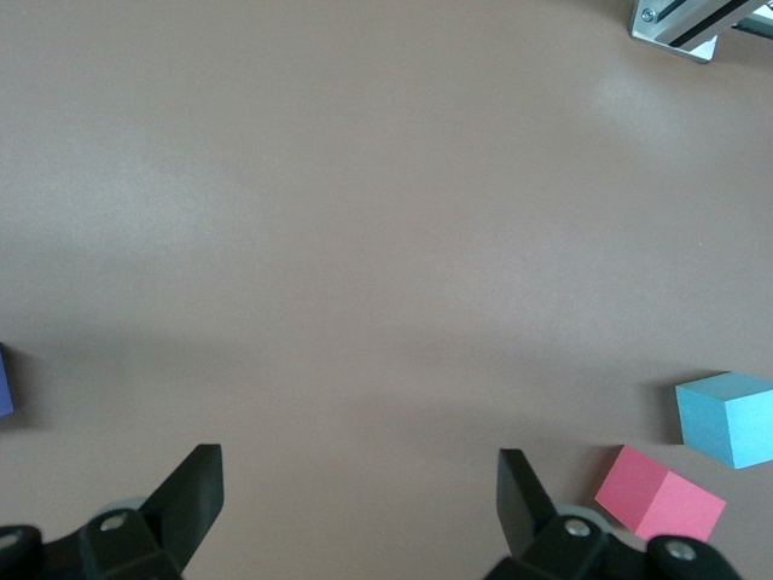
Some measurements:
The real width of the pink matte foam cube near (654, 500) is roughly 5.8 cm.
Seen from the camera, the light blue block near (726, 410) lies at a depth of 38.1 cm.
